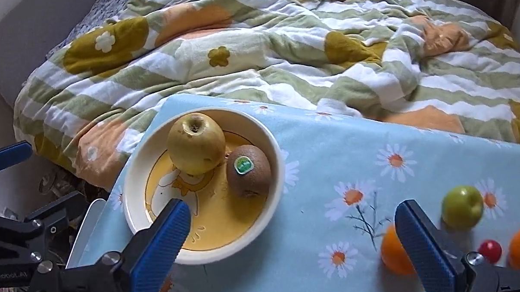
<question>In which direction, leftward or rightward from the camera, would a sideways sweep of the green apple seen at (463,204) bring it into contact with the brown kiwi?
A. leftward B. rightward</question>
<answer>A</answer>
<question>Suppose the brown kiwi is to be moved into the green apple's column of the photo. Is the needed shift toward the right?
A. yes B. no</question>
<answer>A</answer>
